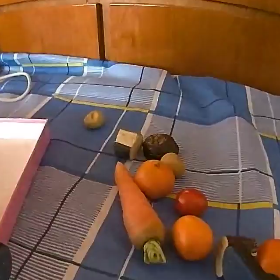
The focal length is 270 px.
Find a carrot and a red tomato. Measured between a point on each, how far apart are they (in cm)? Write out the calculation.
Carrot: at (137, 210), depth ~ 23.1 cm
Red tomato: at (191, 203), depth ~ 23.8 cm
Gap in the image plane ~ 5.0 cm
Depth gap = 23.8 - 23.1 = 0.7 cm
Total distance = sqrt(gap in the image plane**2 + depth gap**2) = sqrt(5.0**2 + 0.7**2) = 5.0 cm
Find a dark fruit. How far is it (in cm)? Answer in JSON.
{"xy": [160, 146], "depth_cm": 30.2}
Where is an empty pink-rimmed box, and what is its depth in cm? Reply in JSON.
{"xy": [30, 167], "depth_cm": 27.2}
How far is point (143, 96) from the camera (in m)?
0.404
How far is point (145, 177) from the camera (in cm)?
25.7
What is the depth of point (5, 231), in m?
0.207
